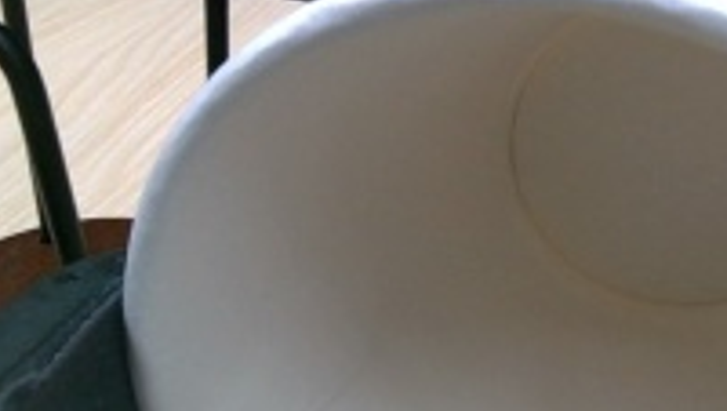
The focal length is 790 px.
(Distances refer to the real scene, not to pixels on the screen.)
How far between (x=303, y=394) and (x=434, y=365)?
0.68 inches

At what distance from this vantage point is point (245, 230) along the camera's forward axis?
0.234 ft

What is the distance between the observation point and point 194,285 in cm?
7.0

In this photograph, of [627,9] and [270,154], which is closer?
[627,9]

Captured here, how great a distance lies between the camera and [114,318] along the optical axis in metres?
0.070

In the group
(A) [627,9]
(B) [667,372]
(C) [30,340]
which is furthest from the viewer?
(B) [667,372]

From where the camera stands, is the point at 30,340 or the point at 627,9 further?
the point at 30,340

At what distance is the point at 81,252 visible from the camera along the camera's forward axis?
196mm

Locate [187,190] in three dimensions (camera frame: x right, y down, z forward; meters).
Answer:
(-0.013, -0.001, 0.063)

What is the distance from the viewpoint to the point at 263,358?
7.9cm

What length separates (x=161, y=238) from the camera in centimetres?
6.6

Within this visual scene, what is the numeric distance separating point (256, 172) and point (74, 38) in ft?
1.477

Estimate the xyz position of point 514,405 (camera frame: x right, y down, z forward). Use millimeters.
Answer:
(18, 24, 93)

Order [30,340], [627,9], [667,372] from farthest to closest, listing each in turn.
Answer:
1. [667,372]
2. [30,340]
3. [627,9]

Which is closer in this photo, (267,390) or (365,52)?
(365,52)

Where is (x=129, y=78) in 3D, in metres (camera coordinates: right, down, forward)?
(-0.122, -0.067, 0.439)

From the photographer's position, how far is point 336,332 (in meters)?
0.085

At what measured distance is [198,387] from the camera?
75 millimetres

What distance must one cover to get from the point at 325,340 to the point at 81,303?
0.082 ft

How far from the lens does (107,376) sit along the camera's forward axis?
0.070 m

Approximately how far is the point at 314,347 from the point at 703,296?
5.7 cm
